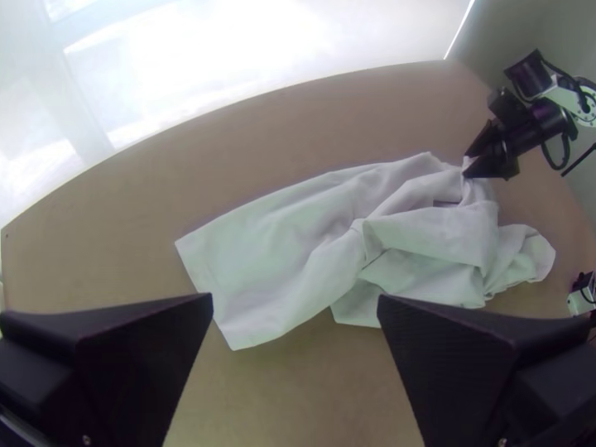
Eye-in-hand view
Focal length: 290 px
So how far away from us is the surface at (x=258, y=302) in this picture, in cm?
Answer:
32 cm.
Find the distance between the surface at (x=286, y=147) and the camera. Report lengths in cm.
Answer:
43 cm.
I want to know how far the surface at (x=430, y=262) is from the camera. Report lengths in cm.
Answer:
32 cm.
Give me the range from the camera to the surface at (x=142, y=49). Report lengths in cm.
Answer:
46 cm.
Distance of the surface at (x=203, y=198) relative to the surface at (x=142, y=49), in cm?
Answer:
40 cm.
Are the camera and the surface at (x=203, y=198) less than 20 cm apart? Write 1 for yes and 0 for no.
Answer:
0
